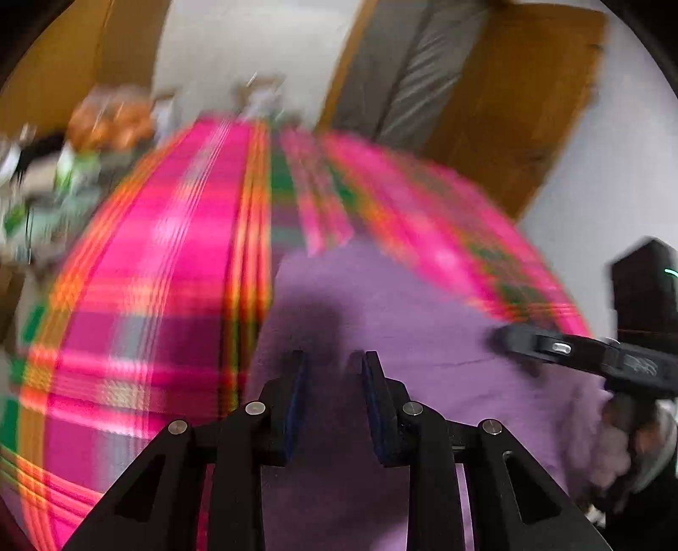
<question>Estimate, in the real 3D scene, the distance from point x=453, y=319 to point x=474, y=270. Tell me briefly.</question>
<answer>roughly 12.8 centimeters</answer>
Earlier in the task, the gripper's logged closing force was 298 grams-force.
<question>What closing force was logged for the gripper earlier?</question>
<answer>298 grams-force</answer>
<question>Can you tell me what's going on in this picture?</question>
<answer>Black gripper jaws are held in front of a piece of purple fabric on a surface covered with a bright plaid cloth, with another black device at the right.</answer>
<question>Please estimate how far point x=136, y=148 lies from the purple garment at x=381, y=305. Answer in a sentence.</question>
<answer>It's about 79.9 centimeters.</answer>
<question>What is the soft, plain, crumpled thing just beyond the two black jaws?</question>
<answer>It is a piece of purple cloth, probably a garment.</answer>
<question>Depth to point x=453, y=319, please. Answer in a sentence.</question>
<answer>Its depth is about 19.0 centimeters.</answer>
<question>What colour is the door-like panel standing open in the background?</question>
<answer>Brown</answer>
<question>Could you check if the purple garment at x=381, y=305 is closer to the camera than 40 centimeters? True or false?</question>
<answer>True.</answer>
